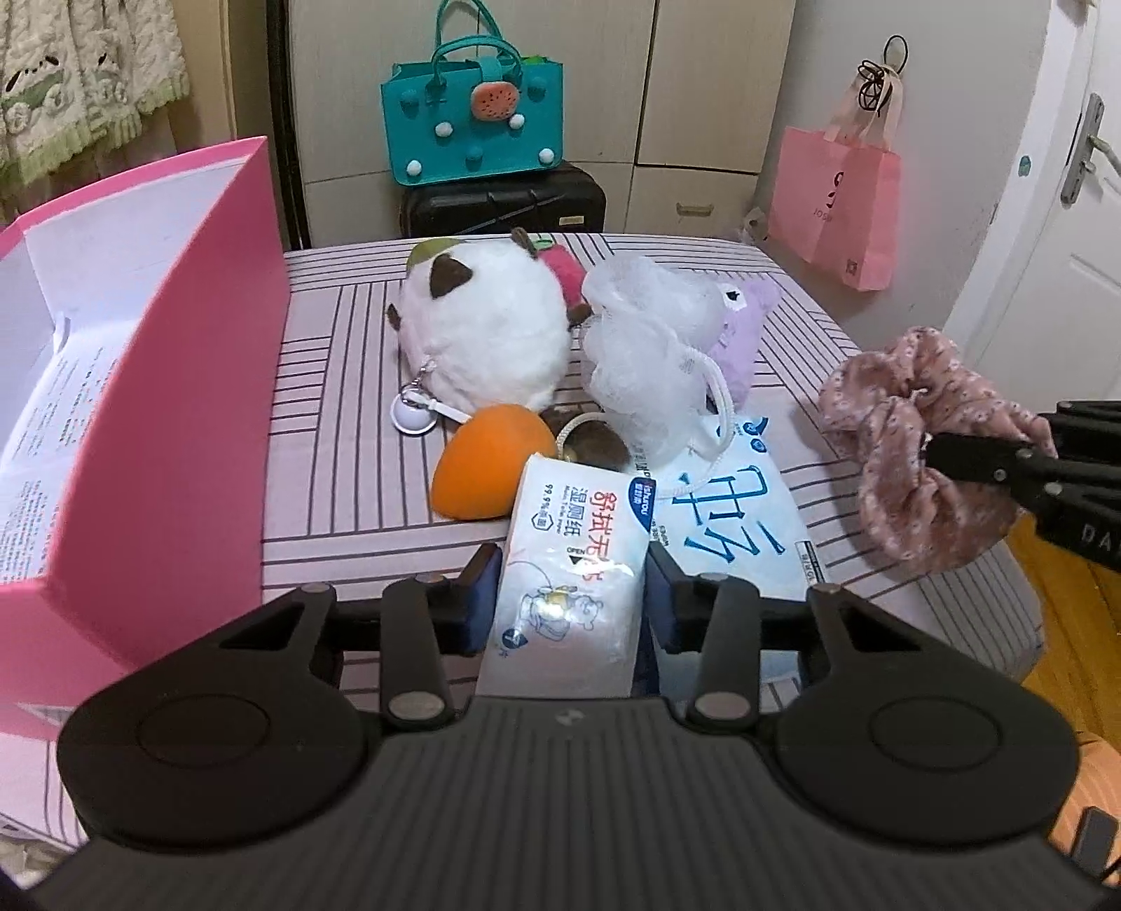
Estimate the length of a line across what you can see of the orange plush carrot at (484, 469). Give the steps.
True size: about 4.9 cm
Edge pixels: (448, 516), (530, 411)
Size in the image = sqrt((530 - 448)^2 + (516 - 411)^2) = 133 px
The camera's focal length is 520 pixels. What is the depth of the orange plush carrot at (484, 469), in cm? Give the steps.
Depth = focal length * true size / size in the image = 520 * 4.9 / 133 = 19.2 cm
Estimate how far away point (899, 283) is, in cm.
74.4
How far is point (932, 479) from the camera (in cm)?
17.1
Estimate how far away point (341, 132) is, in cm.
77.9
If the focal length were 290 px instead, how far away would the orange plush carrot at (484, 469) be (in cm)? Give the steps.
Depth = focal length * true size / size in the image = 290 * 4.9 / 133 = 10.7 cm
